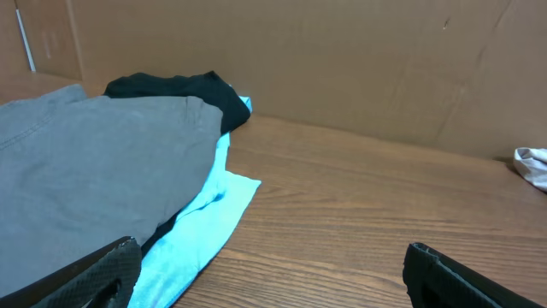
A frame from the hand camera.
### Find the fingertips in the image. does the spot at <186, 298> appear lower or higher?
lower

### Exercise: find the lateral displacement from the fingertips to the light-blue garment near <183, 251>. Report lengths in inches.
left by 3.3 inches

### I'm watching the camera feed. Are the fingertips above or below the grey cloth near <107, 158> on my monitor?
below

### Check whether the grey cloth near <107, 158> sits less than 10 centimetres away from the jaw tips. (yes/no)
no

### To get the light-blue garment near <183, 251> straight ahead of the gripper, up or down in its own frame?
down

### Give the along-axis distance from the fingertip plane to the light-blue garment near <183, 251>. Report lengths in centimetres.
12.0 centimetres

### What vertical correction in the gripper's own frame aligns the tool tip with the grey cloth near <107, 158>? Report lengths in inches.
down by 3.0 inches

